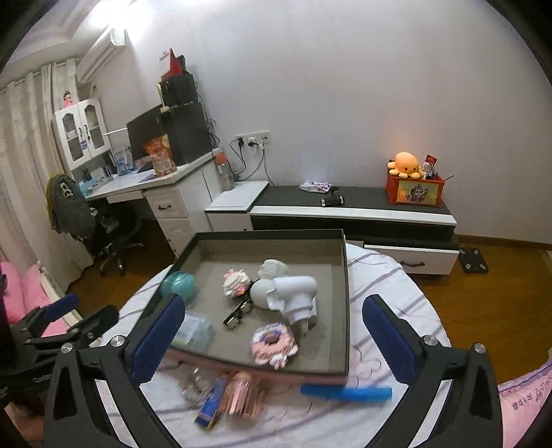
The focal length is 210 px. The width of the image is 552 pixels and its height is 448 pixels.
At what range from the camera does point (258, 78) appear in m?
1.040

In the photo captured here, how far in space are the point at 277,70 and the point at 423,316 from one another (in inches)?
53.06

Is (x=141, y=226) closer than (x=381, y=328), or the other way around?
(x=381, y=328)

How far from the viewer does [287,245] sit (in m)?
0.374

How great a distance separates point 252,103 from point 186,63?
635 mm

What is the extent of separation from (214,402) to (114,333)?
0.817ft

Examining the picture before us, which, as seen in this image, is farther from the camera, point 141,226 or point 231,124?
point 141,226

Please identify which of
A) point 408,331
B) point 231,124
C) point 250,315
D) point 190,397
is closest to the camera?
point 408,331

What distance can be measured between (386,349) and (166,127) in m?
1.371

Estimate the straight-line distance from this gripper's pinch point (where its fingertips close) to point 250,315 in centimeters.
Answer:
18.8

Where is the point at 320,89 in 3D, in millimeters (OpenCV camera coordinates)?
(277, -854, 993)

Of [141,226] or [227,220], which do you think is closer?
[227,220]

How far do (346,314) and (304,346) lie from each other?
2.76 inches

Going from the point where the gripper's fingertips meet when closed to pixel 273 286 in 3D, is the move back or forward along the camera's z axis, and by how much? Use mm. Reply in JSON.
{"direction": "forward", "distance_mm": 156}

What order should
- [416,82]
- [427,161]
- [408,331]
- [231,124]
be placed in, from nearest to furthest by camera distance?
[408,331]
[416,82]
[427,161]
[231,124]

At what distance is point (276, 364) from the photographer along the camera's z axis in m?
0.209

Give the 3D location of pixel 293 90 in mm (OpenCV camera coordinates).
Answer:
(127, -867, 1042)

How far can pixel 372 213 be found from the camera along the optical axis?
1.001 m

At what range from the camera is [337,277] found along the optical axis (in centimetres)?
32.8

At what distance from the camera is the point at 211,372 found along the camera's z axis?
0.735ft

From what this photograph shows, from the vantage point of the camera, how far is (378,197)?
1.120m

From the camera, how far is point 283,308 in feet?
0.814

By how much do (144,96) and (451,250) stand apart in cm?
249.1

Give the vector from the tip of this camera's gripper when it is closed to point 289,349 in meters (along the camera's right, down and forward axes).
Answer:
(0.018, 0.093, 0.091)

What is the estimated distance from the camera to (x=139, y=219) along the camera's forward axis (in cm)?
221.3

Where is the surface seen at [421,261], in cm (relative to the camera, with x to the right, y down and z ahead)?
(81.7, 13.4, 95.8)

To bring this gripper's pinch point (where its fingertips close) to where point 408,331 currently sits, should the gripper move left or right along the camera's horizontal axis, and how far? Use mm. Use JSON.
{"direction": "right", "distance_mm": 57}
